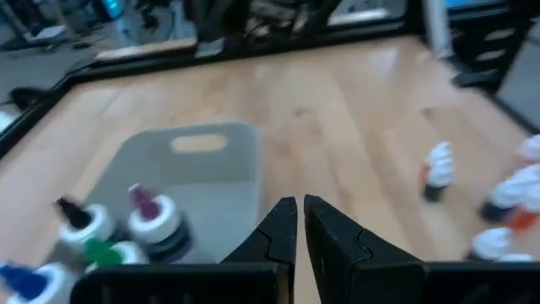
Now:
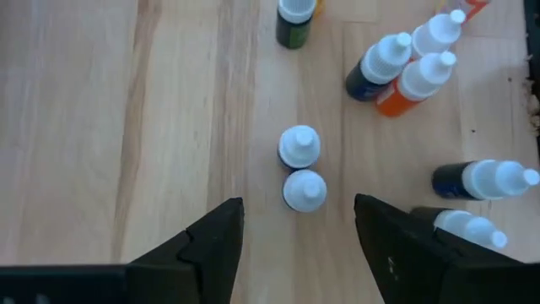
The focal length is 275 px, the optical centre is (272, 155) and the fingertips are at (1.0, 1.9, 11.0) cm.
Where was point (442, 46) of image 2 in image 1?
[535, 181]
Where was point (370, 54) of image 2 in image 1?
[496, 193]
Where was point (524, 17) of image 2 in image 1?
out of view
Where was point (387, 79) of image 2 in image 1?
[513, 204]
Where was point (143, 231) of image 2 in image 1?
out of view
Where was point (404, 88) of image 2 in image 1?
[527, 206]
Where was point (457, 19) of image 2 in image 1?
[534, 168]
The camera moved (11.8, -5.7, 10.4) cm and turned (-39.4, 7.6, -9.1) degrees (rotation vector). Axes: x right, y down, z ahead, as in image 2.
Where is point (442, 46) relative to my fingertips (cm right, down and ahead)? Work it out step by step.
In image 1: (535, 181)
Lens distortion: small
Without the rotation = (535, 181) rotated by (39.4, -7.6, 9.1) degrees = (508, 24)
Disparity in x = 508 − 442 = 66 px
Pixels from centre = 508 − 272 = 236 px
Depth = (focal length × move right − pixels from centre × move ahead) ÷ disparity = (275 × 11.8 − 236 × 10.4) ÷ 66 = (3245 − 2454.4) ÷ 66 = 790.6 ÷ 66 = 12.0 cm
Right of the camera = (x − centre x) × depth ÷ focal length = (442 − 272) × 12.0 ÷ 275 = 7.4 cm
Down from the camera = (y − centre y) × depth ÷ focal length = (46 − 155) × 12.0 ÷ 275 = -4.8 cm
From the fingertips = (right, down, depth) − fingertips = (7.4, -4.8, 12.0) − (1.0, 1.9, 11.0) = (6.4, -6.7, 1.0) cm
Would the fingertips close on that exact spot? no
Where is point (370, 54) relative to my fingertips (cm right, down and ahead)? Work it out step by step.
In image 1: (496, 193)
Lens distortion: small
Without the rotation = (496, 193) rotated by (39.4, -7.6, 9.1) degrees = (467, 30)
Disparity in x = 467 − 370 = 97 px
Pixels from centre = 467 − 272 = 195 px
Depth = (focal length × move right − pixels from centre × move ahead) ÷ disparity = (275 × 11.8 − 195 × 10.4) ÷ 97 = (3245 − 2028) ÷ 97 = 1217 ÷ 97 = 12.5 cm
Right of the camera = (x − centre x) × depth ÷ focal length = (370 − 272) × 12.5 ÷ 275 = 4.5 cm
Down from the camera = (y − centre y) × depth ÷ focal length = (54 − 155) × 12.5 ÷ 275 = -4.6 cm
From the fingertips = (right, down, depth) − fingertips = (4.5, -4.6, 12.5) − (1.0, 1.9, 11.0) = (3.5, -6.5, 1.5) cm
Would the fingertips close on that exact spot? no
